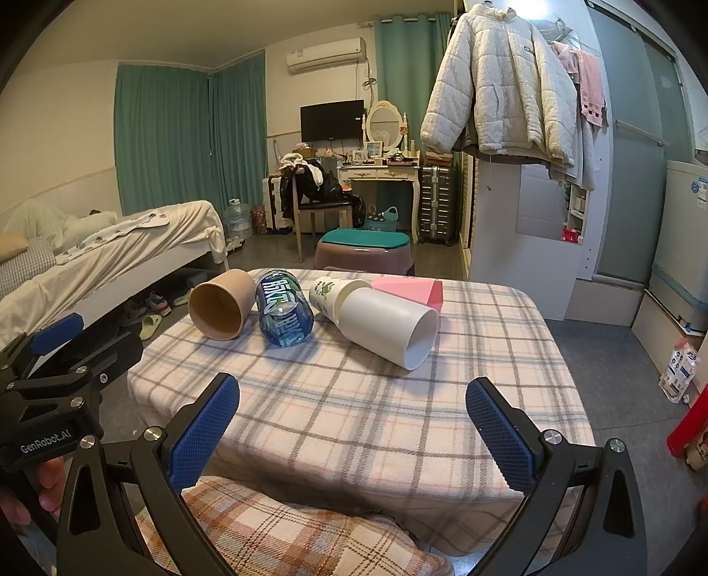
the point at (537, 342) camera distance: 0.31 meters.
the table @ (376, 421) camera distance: 0.23 meters.
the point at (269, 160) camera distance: 2.99 meters.
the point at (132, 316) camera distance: 1.30 meters.
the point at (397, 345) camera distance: 0.27 meters.
